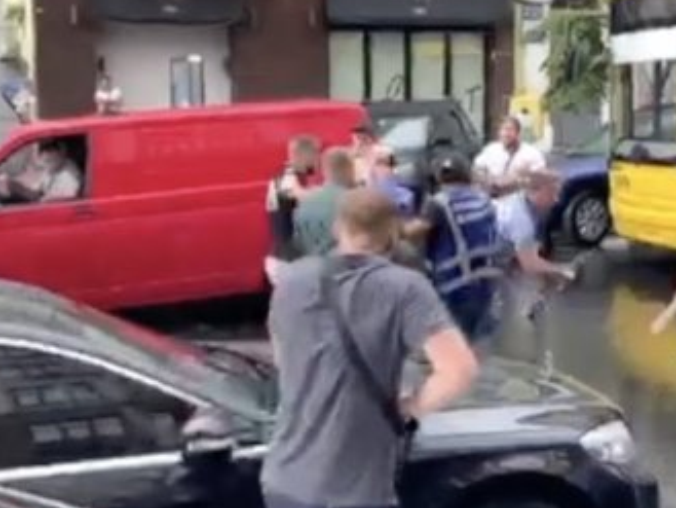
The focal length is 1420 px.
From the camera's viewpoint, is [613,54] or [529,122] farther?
[529,122]

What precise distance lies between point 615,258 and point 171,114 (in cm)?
627

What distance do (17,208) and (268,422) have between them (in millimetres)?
6495

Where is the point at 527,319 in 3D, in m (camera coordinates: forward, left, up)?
(11.18, -1.49, -0.52)

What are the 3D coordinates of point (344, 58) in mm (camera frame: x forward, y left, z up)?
(24788, -109, 3415)

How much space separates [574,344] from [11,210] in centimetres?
438

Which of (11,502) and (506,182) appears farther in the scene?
(506,182)

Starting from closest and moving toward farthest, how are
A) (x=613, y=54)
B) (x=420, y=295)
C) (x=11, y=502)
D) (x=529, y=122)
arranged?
1. (x=11, y=502)
2. (x=420, y=295)
3. (x=613, y=54)
4. (x=529, y=122)

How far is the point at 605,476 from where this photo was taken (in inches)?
197

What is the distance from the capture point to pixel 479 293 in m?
7.95

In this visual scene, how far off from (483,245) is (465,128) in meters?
9.18

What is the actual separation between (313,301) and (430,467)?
34.0 inches

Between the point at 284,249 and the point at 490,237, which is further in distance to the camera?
the point at 284,249

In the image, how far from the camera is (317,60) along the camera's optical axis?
24389 millimetres

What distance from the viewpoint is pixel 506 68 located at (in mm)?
25097

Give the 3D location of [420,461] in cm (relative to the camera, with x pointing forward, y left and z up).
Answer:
(484, -28, -70)

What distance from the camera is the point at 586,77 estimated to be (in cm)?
1995

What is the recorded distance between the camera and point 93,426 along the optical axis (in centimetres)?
466

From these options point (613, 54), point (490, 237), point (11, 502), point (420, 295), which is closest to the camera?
point (11, 502)

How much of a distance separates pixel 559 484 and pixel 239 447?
1.14m

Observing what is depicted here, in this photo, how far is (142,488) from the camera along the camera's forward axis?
4564 mm

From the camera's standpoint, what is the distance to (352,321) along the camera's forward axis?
14.0 feet

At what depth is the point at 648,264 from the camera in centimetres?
1506
